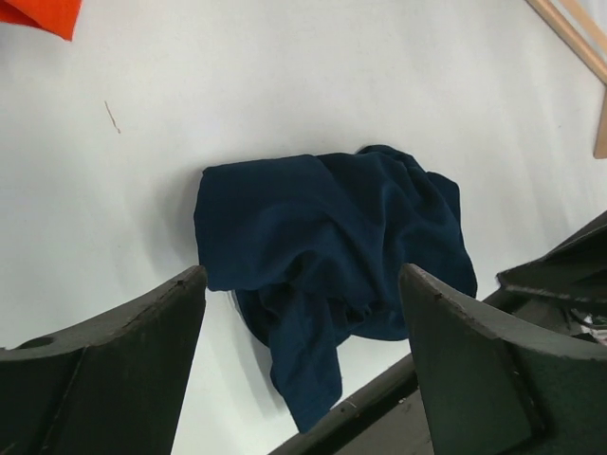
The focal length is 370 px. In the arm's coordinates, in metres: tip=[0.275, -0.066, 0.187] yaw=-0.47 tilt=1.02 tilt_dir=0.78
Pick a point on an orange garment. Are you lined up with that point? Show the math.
Orange garment: pixel (55, 16)
Spot straight below the gripper: (219, 264)
Gap right in the image ≈ -0.098 m
Gap up in the image ≈ 0.126 m
Image right, in the arm's axes = (cos(yaw), sin(yaw)) = (cos(-0.47), sin(-0.47)) = (0.892, -0.453)
Image up, in the arm's axes = (-sin(yaw), cos(yaw)) = (0.453, 0.892)
Move = gap right * image right + gap up * image up = -0.098 * (0.892, -0.453) + 0.126 * (0.453, 0.892) = (-0.030, 0.157) m
New position = tip + move = (0.275, -0.066) + (-0.030, 0.157) = (0.245, 0.091) m
Length of the move = sqrt((-0.030)^2 + 0.157^2) = 0.160 m
Lined up (within 0.02 m)? 0.160 >= 0.02, so no
